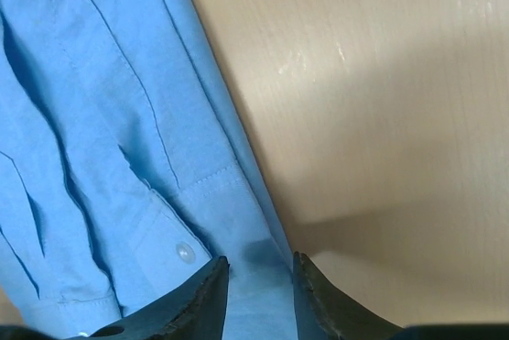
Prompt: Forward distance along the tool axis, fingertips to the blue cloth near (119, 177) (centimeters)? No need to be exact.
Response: Estimated 6 cm.

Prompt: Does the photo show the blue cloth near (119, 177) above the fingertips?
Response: Yes.

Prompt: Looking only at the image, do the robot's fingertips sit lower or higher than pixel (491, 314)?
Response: In the image, the robot's fingertips appear higher than pixel (491, 314).

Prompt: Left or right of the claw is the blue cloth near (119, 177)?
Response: Going by the photo, left.

